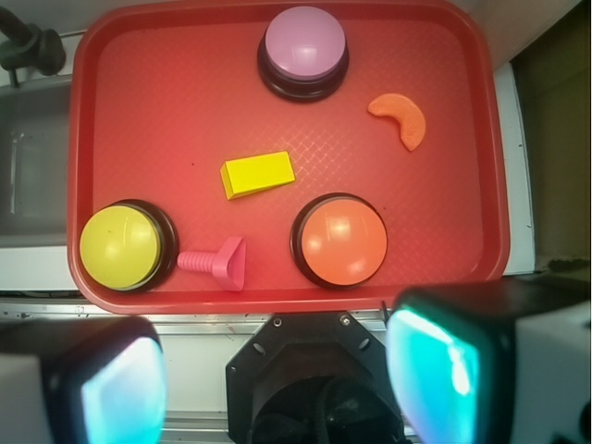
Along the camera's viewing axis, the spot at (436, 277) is 30 centimeters out.
